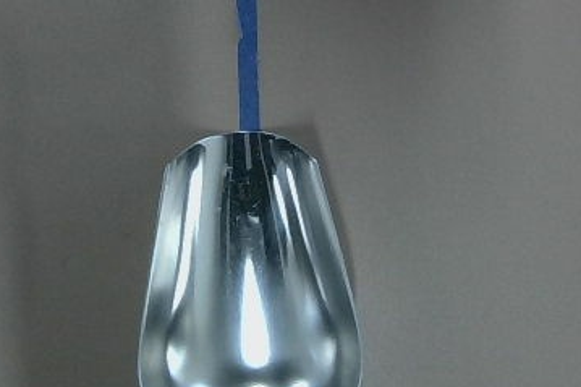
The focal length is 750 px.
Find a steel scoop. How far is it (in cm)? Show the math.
Location: (248, 319)
Endpoints: (144, 305), (353, 305)
Apparent span = 353 − 144 = 209 px
Real span ≈ 9.5 cm
Depth = focal length × real span / apparent span = 750 × 9.5 / 209 = 34.1 cm
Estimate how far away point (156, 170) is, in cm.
36.7
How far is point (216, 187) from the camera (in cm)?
34.9
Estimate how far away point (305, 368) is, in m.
0.34
